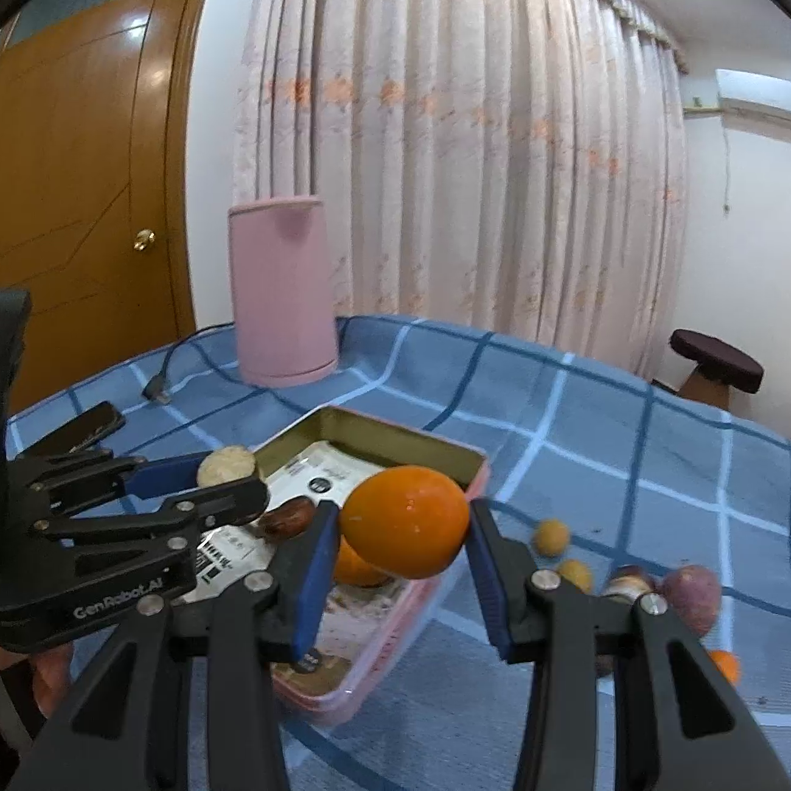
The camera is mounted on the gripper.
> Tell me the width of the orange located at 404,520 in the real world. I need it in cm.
My estimate is 3.5 cm.
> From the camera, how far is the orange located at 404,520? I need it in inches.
Estimated at 3.8 in.
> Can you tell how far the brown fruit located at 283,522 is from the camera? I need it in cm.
I'd say 21.7 cm.
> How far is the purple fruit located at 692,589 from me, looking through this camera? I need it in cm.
Close to 14.5 cm.
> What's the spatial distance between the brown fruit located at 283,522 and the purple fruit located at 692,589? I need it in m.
Around 0.252 m, point to point.
